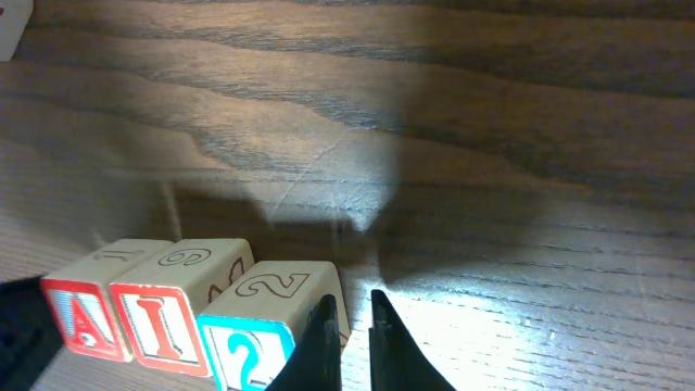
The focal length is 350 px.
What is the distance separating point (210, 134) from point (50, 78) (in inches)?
2.75

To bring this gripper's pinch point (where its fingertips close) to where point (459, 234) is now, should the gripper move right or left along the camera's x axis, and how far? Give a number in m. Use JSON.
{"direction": "right", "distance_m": 0.031}

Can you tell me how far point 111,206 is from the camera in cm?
13.5

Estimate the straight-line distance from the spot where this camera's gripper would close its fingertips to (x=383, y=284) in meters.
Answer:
0.02

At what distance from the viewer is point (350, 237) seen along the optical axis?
104 mm

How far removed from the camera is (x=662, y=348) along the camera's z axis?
0.08m

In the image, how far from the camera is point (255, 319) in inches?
3.35

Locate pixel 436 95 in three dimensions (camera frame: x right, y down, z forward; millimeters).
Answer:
(22, -24, 84)

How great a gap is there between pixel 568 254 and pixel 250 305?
8.0 cm

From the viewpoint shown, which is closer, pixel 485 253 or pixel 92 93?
pixel 485 253

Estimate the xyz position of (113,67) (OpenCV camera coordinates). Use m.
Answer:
(-0.076, -0.041, 0.114)

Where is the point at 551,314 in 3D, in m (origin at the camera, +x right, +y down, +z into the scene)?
(0.054, 0.031, 0.091)

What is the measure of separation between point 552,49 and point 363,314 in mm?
86

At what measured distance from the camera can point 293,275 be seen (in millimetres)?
103

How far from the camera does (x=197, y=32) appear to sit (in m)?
0.10

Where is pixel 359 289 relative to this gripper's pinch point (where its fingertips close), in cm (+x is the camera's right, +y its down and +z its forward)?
(0.5, -0.6, 1.3)

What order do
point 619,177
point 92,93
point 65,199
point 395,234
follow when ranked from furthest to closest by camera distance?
point 65,199 > point 92,93 > point 395,234 > point 619,177

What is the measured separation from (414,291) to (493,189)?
0.04 meters

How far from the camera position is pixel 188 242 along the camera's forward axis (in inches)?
4.81

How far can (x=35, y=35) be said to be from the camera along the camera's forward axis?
0.400 ft

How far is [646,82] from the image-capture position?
70 millimetres

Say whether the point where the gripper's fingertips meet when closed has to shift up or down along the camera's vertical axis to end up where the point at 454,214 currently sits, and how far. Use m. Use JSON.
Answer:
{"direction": "up", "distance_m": 0.029}

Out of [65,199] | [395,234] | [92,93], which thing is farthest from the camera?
[65,199]

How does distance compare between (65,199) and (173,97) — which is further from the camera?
(65,199)

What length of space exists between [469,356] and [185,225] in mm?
103

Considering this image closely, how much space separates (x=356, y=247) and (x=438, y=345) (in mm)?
39

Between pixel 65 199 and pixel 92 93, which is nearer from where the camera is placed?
pixel 92 93
